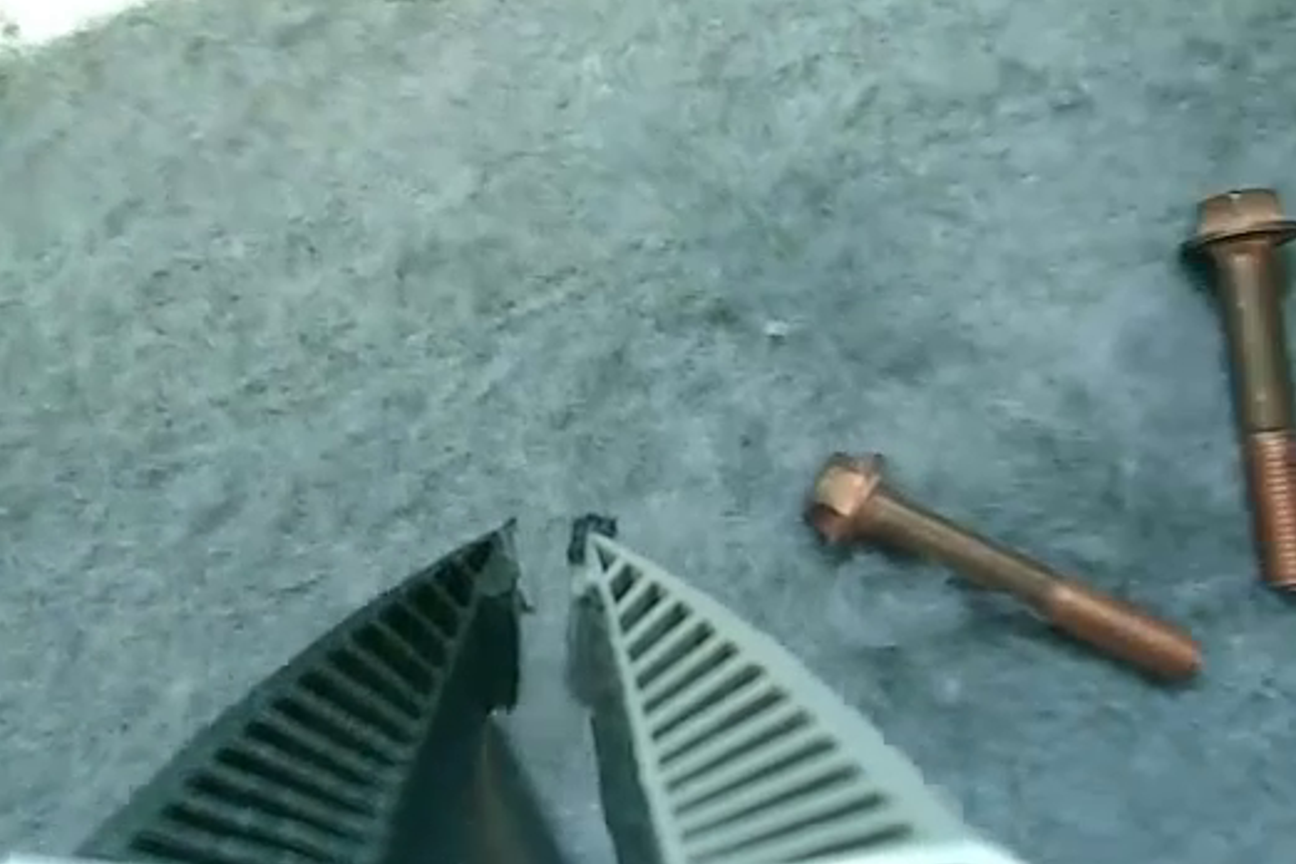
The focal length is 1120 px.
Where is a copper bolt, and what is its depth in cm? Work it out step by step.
Pixel: (855, 505)
Edges: (816, 482), (1190, 638)
Size in the image = sqrt((1190 - 816)^2 + (638 - 482)^2) = 405 px
Real size ≈ 7.2 cm
Depth = focal length * real size / size in the image = 1120 * 7.2 / 405 = 19.9 cm
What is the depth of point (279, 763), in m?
0.091
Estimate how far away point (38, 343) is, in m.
0.255
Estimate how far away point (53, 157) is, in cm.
26.5
